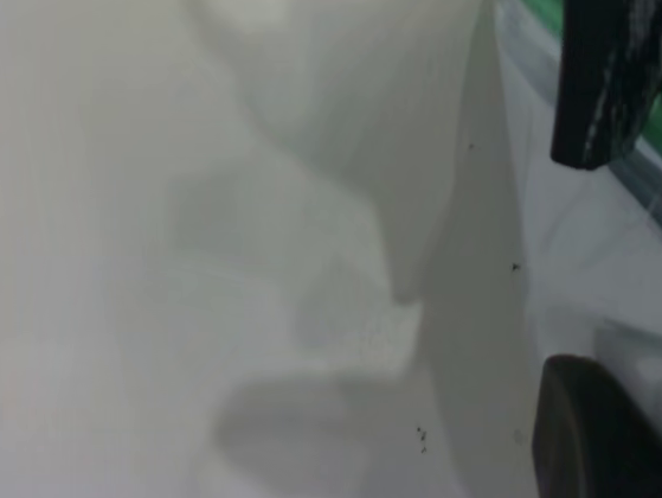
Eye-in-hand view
Depth of the point at (172,173) from the viewer?
A: 9.6 inches
B: 4.9 inches
C: 2.5 inches
D: 1.3 inches
A
Let me know the depth of the point at (258,276).
A: 19.2 inches
B: 9.3 inches
B
Give an estimate of the distance between the point at (239,339) and the point at (258,276).
0.8 inches
Estimate how far from the lens the point at (171,357) is.
A: 2.5 inches
B: 9.1 inches
C: 4.7 inches
D: 1.3 inches
B
What's the spatial distance between the point at (159,151) and the point at (172,173)?
0.4 inches
